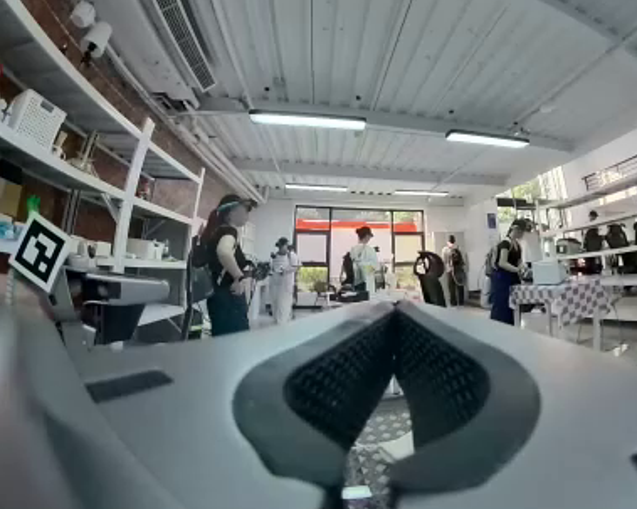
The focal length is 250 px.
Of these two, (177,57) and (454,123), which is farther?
(454,123)

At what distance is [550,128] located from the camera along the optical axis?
220.9 cm

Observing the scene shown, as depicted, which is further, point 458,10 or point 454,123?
point 454,123

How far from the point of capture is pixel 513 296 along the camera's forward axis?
2396mm

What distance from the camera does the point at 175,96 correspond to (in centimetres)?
215.4

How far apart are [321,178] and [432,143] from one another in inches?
91.10

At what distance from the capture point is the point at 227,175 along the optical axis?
4371mm

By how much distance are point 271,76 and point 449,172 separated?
363.7 centimetres

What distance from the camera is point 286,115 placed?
228.7 cm

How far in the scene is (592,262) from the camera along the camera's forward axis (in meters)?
2.813

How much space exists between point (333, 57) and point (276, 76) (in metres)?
0.683

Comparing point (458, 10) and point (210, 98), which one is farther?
point (210, 98)

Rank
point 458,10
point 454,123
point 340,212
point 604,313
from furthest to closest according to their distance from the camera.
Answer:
point 340,212 → point 454,123 → point 604,313 → point 458,10

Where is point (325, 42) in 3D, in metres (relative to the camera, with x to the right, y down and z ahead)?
(-0.057, -1.755, 1.704)

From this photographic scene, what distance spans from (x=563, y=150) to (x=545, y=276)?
91.74 inches

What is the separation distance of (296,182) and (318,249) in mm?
1419

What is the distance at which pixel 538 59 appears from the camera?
4.033 ft

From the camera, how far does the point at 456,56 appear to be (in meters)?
1.526

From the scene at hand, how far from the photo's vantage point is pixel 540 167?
3283mm

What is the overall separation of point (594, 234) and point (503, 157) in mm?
2104

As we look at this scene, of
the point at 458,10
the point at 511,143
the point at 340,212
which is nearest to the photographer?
the point at 458,10

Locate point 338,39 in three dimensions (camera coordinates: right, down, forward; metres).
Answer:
(0.055, -1.753, 1.640)

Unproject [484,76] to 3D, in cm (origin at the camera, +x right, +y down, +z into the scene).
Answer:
(154.7, -168.2, 166.5)
